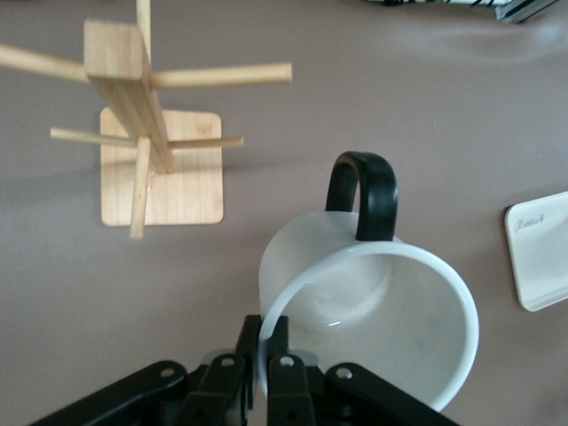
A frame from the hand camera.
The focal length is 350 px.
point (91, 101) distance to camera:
18.2 inches
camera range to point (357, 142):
23.2 inches
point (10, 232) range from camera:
16.8 inches
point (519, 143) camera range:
27.9 inches
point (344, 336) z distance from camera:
8.8 inches
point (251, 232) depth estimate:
20.6 inches
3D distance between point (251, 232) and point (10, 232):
12.1 inches
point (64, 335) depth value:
17.4 inches
